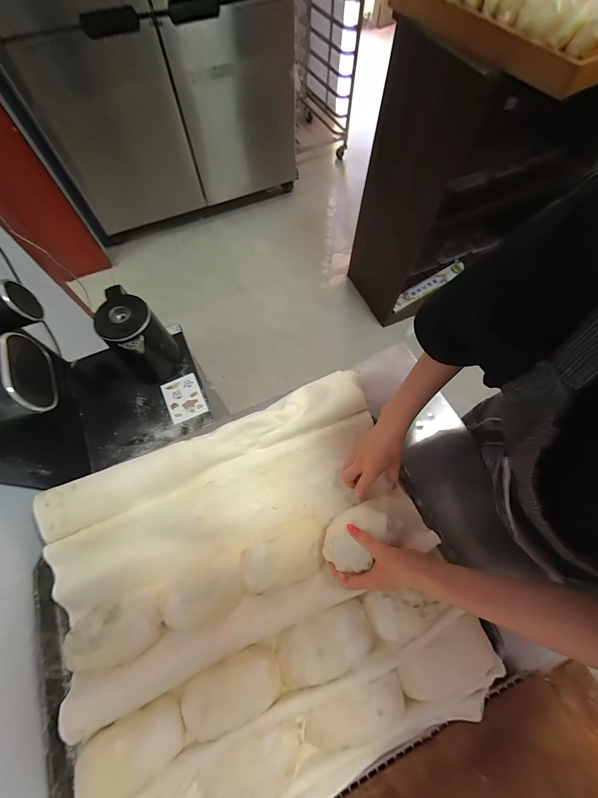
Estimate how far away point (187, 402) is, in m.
0.704
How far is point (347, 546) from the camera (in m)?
0.424
